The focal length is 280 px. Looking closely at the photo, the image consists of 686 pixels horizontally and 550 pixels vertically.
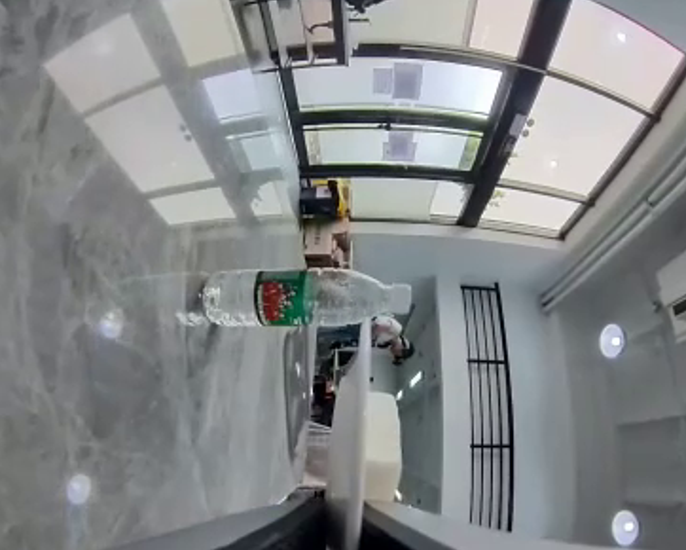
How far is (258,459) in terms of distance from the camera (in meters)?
0.441

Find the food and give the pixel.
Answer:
(370, 448)

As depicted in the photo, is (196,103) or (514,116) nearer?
(196,103)

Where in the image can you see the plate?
(342, 505)

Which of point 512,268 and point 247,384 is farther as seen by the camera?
point 512,268

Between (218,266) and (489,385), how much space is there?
5332mm

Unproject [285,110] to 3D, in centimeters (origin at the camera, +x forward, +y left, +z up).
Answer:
(336.1, 65.4, 198.2)

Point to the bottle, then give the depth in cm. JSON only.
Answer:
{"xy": [281, 300], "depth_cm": 30.2}

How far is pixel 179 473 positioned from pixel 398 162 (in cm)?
427.8

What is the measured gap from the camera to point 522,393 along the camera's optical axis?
4.363 metres

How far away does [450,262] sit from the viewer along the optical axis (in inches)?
199.76

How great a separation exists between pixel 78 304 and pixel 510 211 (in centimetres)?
526.9

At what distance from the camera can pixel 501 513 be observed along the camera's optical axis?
130.44 inches

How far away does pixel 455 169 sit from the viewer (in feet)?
13.143

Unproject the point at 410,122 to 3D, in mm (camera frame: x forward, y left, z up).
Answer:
(3496, -811, 1897)

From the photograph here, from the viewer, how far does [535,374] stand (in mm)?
4528

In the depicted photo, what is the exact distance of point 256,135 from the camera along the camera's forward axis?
503mm

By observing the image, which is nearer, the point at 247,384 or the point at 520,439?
the point at 247,384

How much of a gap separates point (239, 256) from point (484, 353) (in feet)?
17.568

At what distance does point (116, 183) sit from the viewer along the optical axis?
19.4cm
